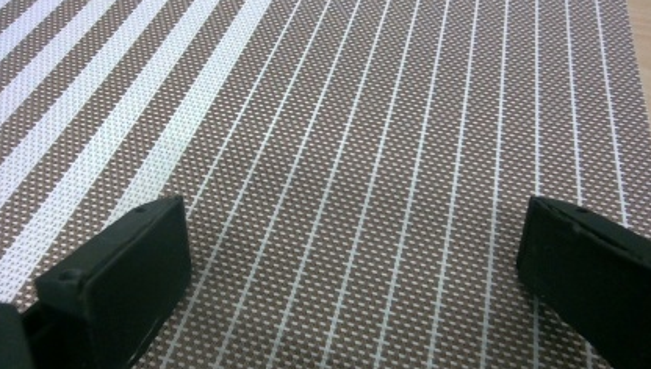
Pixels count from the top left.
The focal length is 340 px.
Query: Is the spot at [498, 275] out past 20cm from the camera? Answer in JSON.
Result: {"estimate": false}
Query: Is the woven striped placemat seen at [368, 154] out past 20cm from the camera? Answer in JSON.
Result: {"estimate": false}
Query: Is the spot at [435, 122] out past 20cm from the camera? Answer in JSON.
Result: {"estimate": false}
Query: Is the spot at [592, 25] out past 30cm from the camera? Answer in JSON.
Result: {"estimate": false}
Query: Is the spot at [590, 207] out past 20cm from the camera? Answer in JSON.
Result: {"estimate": false}
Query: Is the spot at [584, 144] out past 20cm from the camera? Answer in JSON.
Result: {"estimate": false}
